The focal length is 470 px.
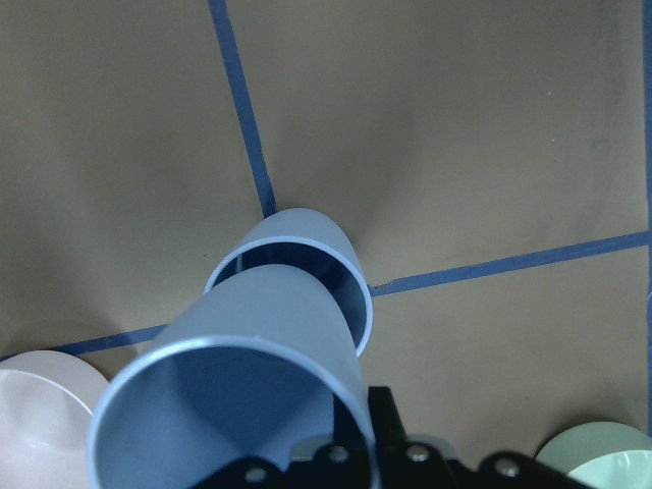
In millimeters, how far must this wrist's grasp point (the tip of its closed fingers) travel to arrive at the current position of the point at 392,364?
188

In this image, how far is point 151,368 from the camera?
0.17 meters

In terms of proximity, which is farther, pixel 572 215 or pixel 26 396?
pixel 26 396

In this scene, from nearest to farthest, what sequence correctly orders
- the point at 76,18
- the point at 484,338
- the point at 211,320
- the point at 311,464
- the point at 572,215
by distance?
the point at 311,464
the point at 211,320
the point at 76,18
the point at 572,215
the point at 484,338

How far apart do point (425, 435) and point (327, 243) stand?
219mm

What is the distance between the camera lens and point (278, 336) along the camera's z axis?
5.25 inches

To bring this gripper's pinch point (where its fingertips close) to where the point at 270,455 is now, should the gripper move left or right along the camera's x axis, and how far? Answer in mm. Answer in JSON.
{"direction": "left", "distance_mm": 34}

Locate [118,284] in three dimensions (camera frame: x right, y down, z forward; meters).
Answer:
(-0.145, 0.028, 0.328)

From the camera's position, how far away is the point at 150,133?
295 mm

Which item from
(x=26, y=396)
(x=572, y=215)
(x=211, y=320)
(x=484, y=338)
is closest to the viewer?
(x=211, y=320)

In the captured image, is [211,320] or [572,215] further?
[572,215]

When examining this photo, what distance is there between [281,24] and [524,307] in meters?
0.24

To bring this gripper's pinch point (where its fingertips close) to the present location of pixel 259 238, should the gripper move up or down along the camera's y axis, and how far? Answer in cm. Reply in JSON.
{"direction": "up", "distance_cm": 6.0}

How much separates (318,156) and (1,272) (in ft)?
0.77

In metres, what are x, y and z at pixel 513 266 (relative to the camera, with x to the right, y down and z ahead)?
(0.124, 0.015, 0.317)

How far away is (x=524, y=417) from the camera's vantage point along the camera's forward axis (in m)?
0.35

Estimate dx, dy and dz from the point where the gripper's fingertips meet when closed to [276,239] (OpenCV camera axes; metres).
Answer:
(-0.035, -0.060, 0.054)

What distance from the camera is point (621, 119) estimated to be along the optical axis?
0.937 feet

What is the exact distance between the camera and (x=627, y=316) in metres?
0.33

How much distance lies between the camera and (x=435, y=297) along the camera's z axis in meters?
0.33

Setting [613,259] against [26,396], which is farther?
[26,396]

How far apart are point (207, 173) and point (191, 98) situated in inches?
1.83

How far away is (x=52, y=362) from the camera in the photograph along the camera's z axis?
32.2 cm

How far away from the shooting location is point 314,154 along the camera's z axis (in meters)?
0.30

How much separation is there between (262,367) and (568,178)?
0.723ft

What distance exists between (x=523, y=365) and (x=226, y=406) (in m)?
0.23

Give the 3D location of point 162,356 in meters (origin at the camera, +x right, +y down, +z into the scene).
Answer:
(-0.044, 0.030, 0.127)
